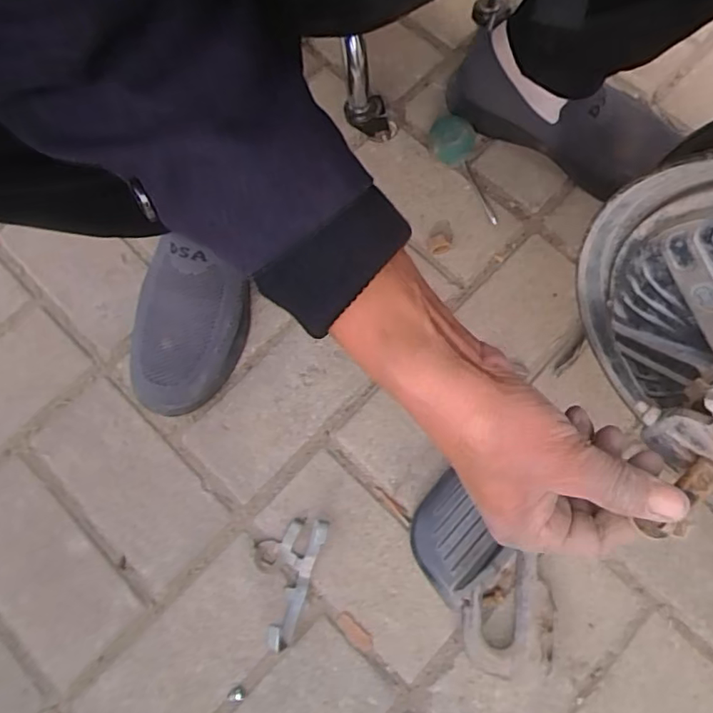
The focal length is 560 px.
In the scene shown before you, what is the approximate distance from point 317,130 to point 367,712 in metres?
0.44

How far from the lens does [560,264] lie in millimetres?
552

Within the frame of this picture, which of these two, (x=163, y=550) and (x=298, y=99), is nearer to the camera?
(x=298, y=99)

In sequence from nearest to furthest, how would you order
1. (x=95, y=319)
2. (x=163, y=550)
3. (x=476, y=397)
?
(x=476, y=397) < (x=163, y=550) < (x=95, y=319)

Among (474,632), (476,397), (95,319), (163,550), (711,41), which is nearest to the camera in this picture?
(476,397)

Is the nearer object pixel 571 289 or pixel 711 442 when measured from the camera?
pixel 711 442

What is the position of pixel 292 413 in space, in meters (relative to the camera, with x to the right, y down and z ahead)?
(-0.059, 0.053, 0.526)

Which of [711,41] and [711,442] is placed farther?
[711,41]

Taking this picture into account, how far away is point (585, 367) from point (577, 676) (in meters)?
0.26

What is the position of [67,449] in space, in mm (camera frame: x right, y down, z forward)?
(-264, 85, 527)

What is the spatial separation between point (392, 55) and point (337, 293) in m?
0.50

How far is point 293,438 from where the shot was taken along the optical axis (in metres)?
0.52

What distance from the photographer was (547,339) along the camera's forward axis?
53.3 centimetres

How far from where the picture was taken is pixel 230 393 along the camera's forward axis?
53.0 cm

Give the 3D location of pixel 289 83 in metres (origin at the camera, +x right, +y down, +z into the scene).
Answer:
(-0.032, -0.129, 0.262)

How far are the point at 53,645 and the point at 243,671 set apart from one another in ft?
0.53

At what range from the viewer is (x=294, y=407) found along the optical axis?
52.8 cm

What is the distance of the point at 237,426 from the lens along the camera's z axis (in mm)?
523

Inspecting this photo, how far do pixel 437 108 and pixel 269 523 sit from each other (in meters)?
0.47

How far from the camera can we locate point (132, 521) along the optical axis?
0.50 m

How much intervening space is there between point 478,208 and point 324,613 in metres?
0.41

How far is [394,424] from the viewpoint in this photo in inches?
20.11

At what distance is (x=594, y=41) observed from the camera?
41.5 cm
